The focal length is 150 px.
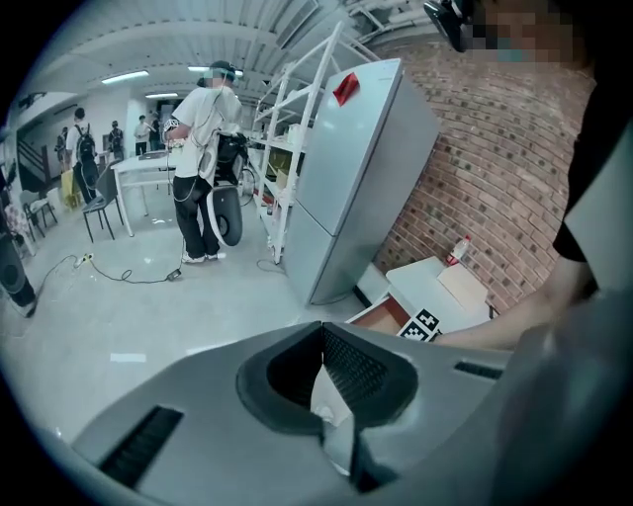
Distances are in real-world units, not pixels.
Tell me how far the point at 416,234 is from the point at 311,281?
2.607ft

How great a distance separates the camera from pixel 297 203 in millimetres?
1007

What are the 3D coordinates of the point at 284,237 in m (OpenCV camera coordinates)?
(-0.293, -0.106, 1.260)

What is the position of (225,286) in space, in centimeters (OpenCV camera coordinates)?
(-73.3, 28.5, 104.2)

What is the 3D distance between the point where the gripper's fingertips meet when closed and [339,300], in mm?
1248

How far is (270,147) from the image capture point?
1.493 metres

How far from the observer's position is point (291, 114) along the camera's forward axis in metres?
1.380

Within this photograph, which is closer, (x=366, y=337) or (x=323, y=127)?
(x=366, y=337)

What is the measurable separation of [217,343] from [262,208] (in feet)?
5.352

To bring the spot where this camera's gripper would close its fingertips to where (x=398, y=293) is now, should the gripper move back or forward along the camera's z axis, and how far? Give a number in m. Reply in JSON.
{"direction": "forward", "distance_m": 0.415}

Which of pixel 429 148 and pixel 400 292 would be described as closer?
pixel 400 292

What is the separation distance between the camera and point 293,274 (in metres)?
1.214

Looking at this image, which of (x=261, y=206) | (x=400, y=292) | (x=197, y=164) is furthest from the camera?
(x=261, y=206)

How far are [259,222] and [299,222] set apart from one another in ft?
3.695

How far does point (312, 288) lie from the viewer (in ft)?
3.261

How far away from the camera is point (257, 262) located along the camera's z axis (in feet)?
4.435

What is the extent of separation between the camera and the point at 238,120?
3.693 meters

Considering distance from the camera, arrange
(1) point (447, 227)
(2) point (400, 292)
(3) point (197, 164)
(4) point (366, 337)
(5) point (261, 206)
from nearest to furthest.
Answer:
(4) point (366, 337)
(2) point (400, 292)
(3) point (197, 164)
(1) point (447, 227)
(5) point (261, 206)

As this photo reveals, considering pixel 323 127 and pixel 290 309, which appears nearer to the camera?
pixel 323 127

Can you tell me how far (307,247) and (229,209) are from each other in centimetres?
67.6

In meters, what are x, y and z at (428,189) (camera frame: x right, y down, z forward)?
(0.722, -0.399, 0.806)

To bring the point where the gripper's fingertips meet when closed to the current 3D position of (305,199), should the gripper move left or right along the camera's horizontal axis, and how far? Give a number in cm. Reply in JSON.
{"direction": "left", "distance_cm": 9.2}

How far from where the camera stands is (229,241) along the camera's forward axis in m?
1.103

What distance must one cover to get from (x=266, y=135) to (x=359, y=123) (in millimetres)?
2004

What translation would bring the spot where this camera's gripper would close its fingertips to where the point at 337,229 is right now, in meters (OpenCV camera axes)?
(0.088, -0.154, 0.620)

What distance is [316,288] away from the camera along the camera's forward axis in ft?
3.344

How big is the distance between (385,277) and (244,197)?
2548 millimetres
